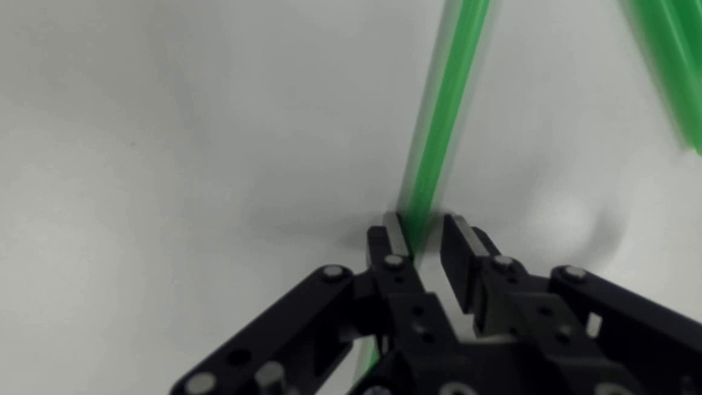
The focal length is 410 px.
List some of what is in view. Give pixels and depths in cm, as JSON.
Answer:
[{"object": "green straw", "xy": [452, 89], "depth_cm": 14.1}]

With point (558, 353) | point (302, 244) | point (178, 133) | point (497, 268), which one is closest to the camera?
point (558, 353)

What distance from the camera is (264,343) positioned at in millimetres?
92

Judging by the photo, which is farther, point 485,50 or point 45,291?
point 45,291

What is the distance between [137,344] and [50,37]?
0.473 ft

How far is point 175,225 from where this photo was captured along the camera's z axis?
16.7cm

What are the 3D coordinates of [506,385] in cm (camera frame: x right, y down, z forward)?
(2.9, 3.6, 8.0)

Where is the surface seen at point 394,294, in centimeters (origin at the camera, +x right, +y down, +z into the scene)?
(1.1, 2.4, 10.3)

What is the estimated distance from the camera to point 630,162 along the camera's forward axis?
15.7 centimetres

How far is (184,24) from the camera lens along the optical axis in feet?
0.422

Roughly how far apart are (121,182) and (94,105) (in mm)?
30

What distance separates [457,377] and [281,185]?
10.3cm

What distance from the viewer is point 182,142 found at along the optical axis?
0.489 feet

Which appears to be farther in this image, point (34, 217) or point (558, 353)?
point (34, 217)

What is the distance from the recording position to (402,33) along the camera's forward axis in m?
0.131

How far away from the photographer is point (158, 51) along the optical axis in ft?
0.436

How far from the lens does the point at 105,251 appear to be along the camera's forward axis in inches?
6.86

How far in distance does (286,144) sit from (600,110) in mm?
111
